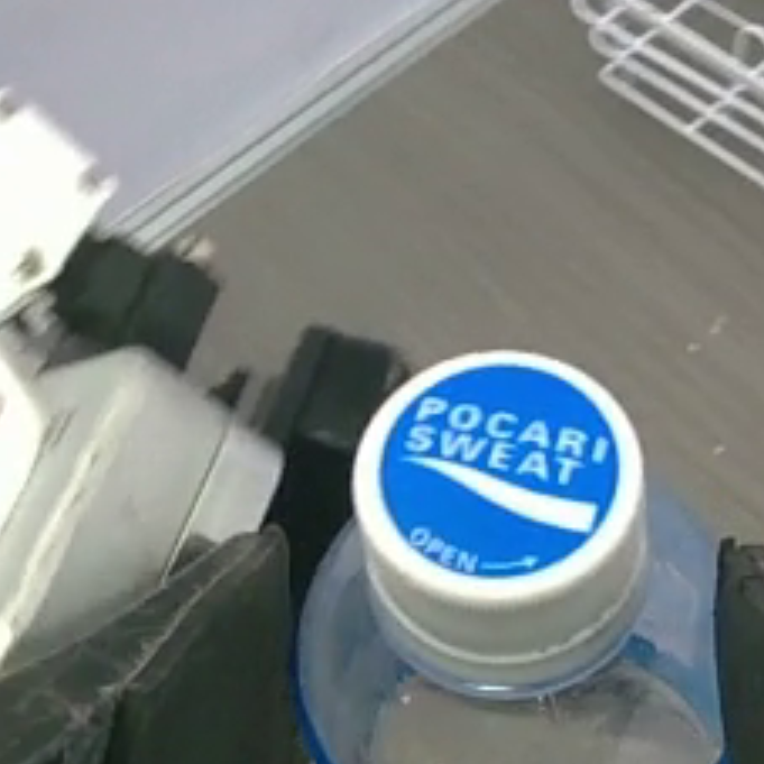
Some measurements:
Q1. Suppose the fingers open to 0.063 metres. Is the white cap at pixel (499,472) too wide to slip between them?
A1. No.

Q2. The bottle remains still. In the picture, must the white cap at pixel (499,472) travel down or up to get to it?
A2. Down.

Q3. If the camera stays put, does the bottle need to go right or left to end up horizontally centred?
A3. Left.

